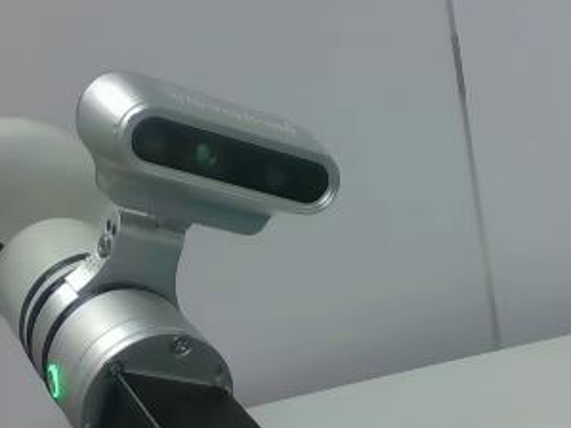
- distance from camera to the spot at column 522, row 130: 96.3 centimetres
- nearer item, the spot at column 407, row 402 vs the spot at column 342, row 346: The spot at column 407, row 402
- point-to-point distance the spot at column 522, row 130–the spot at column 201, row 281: 29.3 centimetres
